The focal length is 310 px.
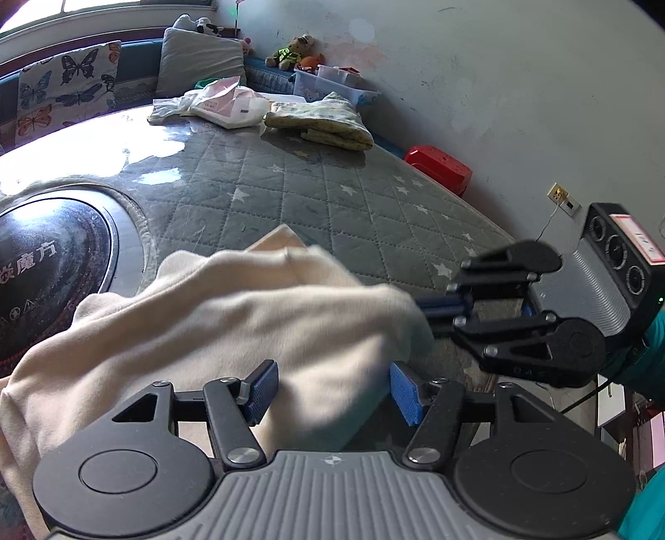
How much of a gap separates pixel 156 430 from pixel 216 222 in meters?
0.24

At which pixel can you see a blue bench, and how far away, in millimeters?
(266, 73), 1579 millimeters

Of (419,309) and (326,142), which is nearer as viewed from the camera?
(419,309)

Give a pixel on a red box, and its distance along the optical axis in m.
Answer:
(441, 166), 1.229 m

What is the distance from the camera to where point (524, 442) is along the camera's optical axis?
0.191 ft

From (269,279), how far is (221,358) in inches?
2.48

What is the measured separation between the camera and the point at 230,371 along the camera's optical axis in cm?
15.8

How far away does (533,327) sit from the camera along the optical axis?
16.1cm

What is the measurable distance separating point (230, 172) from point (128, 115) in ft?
0.99

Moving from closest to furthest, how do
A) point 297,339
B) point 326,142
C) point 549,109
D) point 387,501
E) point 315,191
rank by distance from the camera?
point 387,501
point 297,339
point 315,191
point 326,142
point 549,109

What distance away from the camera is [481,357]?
0.16 metres

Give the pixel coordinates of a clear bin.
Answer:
[333, 83]

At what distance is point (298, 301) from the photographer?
187mm

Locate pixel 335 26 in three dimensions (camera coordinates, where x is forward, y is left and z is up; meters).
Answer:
(1.375, -0.004, 1.634)

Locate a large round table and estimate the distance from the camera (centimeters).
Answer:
(333,200), 35.4 centimeters

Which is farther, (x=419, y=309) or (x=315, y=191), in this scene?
(x=315, y=191)

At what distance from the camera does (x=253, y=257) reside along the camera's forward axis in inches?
8.00

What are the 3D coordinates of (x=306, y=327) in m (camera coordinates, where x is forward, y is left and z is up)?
(0.177, 0.016, -0.020)

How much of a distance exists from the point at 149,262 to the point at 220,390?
0.17 metres

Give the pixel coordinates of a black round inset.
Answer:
(46, 266)

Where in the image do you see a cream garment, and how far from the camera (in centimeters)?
(233, 332), 17.0 centimeters

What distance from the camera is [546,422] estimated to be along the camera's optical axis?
0.219ft

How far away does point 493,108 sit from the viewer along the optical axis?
118.5cm
